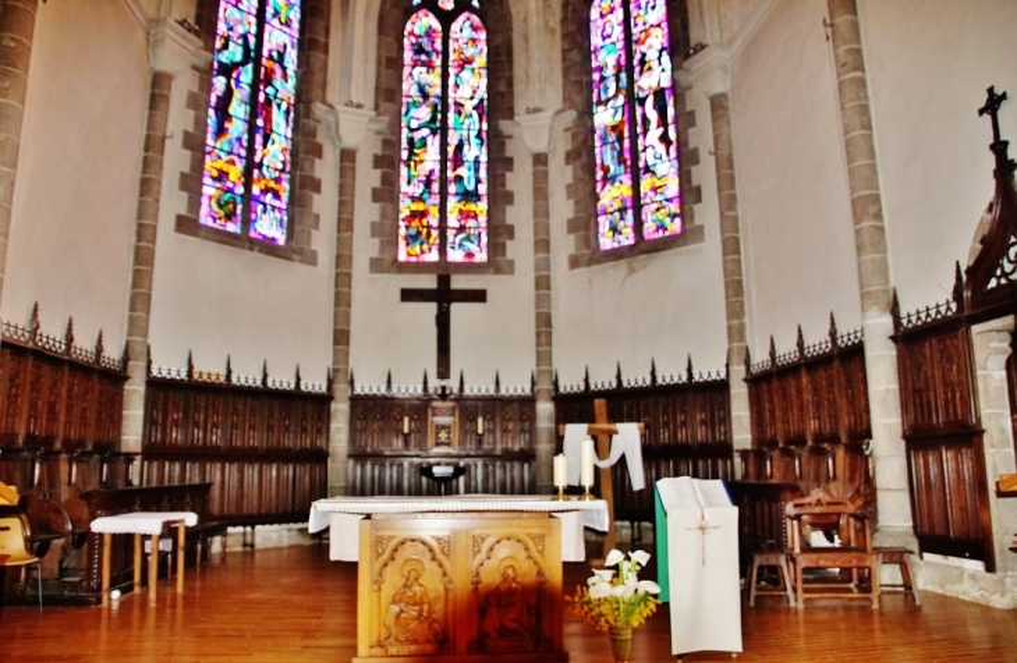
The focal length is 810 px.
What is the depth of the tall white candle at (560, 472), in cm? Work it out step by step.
Opposite edges: (559, 454), (560, 487)
True size ≈ 25.6 cm
Size in pixels = √((560 - 559)² + (487 - 454)²) = 33 px
Distance = focal length · true size / size in pixels = 810 · 25.6 / 33 = 628.4 cm
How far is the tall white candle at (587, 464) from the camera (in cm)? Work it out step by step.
Opposite edges: (589, 436), (588, 492)
True size ≈ 41.9 cm
Size in pixels = √((589 - 588)² + (492 - 436)²) = 56 px
Distance = focal length · true size / size in pixels = 810 · 41.9 / 56 = 606.1 cm
